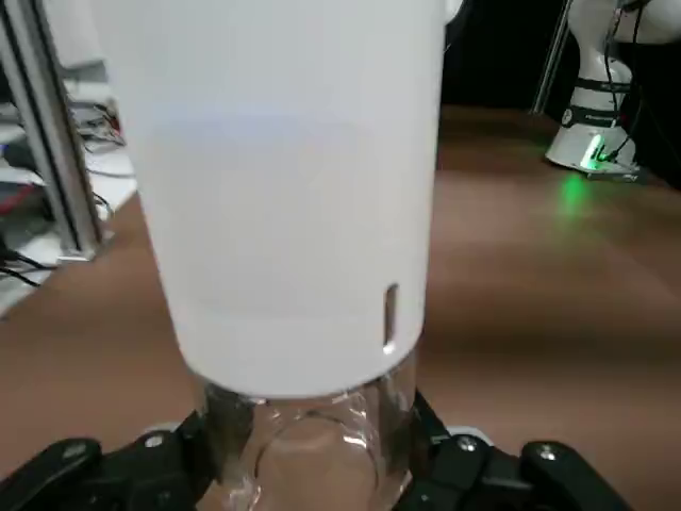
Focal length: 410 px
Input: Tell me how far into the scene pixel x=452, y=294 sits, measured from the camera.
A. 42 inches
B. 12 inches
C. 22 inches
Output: C
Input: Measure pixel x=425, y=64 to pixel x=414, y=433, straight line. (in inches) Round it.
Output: 4 inches.
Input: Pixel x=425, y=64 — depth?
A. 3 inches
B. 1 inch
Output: A
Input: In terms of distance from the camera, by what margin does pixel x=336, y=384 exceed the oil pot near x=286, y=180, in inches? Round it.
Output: 1 inch.
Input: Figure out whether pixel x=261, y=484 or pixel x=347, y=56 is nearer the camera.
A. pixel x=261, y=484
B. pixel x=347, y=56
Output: B
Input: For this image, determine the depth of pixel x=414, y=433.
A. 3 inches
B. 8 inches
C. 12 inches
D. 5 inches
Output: D
